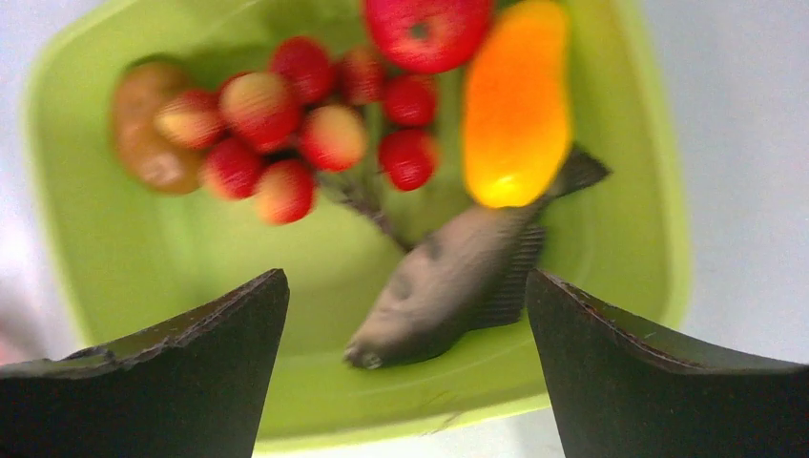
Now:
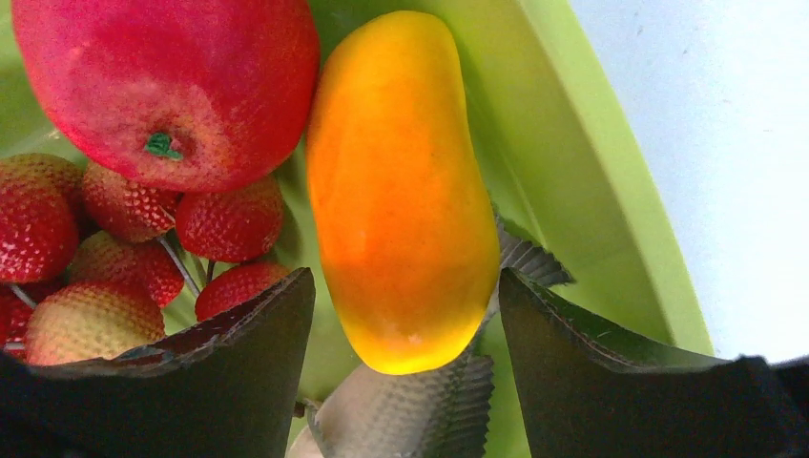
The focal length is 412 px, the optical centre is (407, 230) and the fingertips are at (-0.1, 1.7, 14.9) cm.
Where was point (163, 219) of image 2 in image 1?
[377, 91]
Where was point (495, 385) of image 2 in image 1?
[544, 248]
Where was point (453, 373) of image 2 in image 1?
[521, 233]
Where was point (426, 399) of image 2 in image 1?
[501, 240]
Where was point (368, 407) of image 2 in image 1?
[464, 234]
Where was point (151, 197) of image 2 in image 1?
[377, 74]
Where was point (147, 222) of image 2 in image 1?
[368, 90]
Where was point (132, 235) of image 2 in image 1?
[355, 98]
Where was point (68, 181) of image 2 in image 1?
[328, 61]
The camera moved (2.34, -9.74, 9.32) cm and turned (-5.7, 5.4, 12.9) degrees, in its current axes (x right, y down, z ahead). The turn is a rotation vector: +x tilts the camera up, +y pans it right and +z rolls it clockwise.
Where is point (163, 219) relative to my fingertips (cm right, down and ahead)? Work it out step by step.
In image 1: (377, 91)
Lens distortion: small
Without the rotation = (377, 91) rotated by (5.7, -5.4, -12.9) degrees = (299, 57)
Disparity in y = 57 - 219 = -162 px
Pixels from centre = 57 - 230 = -173 px
Depth = (focal length * move down - pixels from centre * move ahead) / disparity = (412 * (-9.74) - (-173) * 9.32) / (-162) = (-4012.88 - (-1612.36)) / (-162) = -2400.52 / (-162) = 14.8 cm
Right of the camera = (x - centre x) * depth / focal length = (163 - 407) * 14.8 / 412 = -8.8 cm
Down from the camera = (y - centre y) * depth / focal length = (219 - 230) * 14.8 / 412 = -0.4 cm
Offset = (right, down, depth) - fingertips = (-8.8, -0.4, 14.8) - (-0.1, 1.7, 14.9) = (-8.7, -2.1, -0.1) cm
Would closing now pinch that exact spot? no
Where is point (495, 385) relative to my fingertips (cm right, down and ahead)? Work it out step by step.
In image 1: (544, 248)
Lens distortion: small
Without the rotation = (544, 248) rotated by (5.7, -5.4, -12.9) degrees = (499, 181)
Disparity in y = 181 - 385 = -204 px
Pixels from centre = 181 - 230 = -49 px
Depth = (focal length * move down - pixels from centre * move ahead) / disparity = (412 * (-9.74) - (-49) * 9.32) / (-204) = (-4012.88 - (-456.68)) / (-204) = -3556.2 / (-204) = 17.4 cm
Right of the camera = (x - centre x) * depth / focal length = (495 - 407) * 17.4 / 412 = 3.7 cm
Down from the camera = (y - centre y) * depth / focal length = (385 - 230) * 17.4 / 412 = 6.5 cm
Offset = (right, down, depth) - fingertips = (3.7, 6.5, 17.4) - (-0.1, 1.7, 14.9) = (3.8, 4.8, 2.5) cm
Would closing now pinch that exact spot? no
